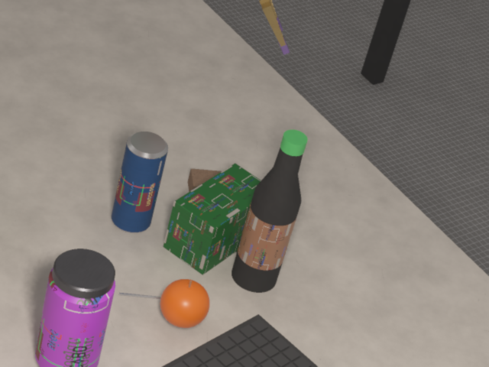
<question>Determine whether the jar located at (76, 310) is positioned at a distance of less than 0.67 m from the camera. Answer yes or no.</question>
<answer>No.</answer>
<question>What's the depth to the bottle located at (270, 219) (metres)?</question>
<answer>1.84</answer>
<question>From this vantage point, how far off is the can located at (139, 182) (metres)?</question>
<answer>1.89</answer>
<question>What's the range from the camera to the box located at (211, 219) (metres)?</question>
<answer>1.88</answer>
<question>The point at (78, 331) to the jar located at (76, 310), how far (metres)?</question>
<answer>0.03</answer>
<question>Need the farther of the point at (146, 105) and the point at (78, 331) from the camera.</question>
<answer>point at (146, 105)</answer>
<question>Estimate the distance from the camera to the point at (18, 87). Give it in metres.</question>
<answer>2.14</answer>
